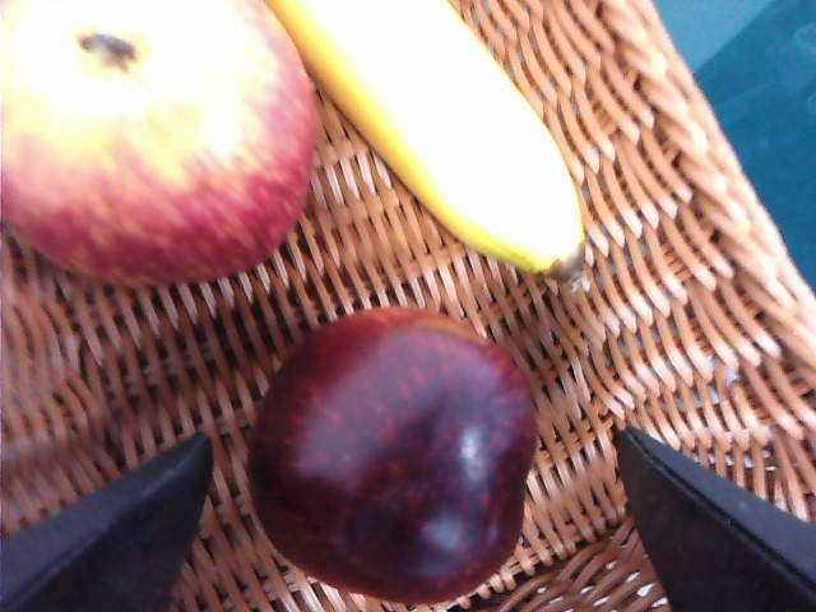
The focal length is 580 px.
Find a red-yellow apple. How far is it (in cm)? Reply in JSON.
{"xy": [153, 133], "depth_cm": 10.3}
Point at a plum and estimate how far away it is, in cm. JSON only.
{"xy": [392, 454], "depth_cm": 10.6}
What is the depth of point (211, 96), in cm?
10.7
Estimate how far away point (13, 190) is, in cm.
10.5
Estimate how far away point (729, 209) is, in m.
0.133
